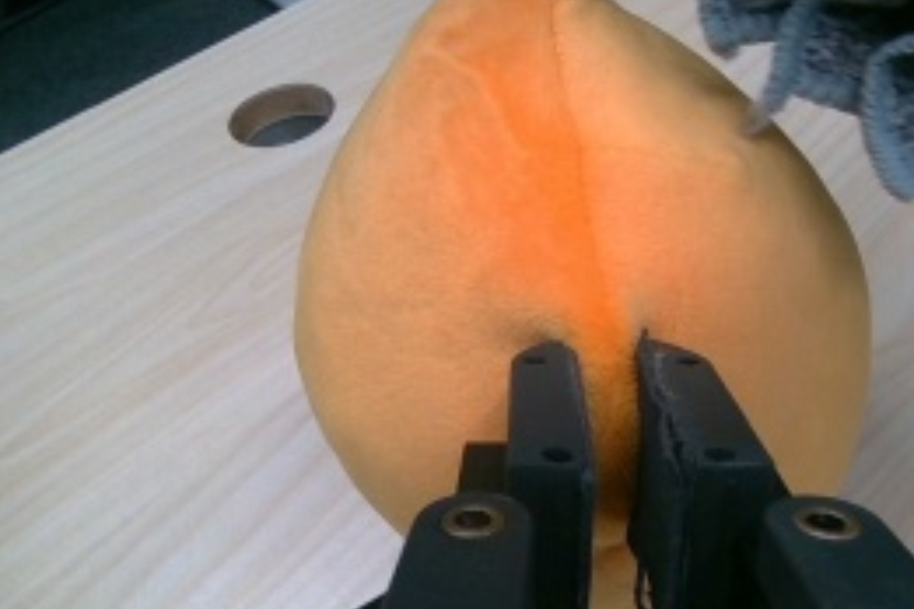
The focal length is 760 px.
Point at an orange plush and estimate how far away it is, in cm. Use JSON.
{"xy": [558, 201], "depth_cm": 10.4}
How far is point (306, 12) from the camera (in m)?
0.408
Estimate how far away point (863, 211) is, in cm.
28.4
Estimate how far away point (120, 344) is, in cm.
27.1
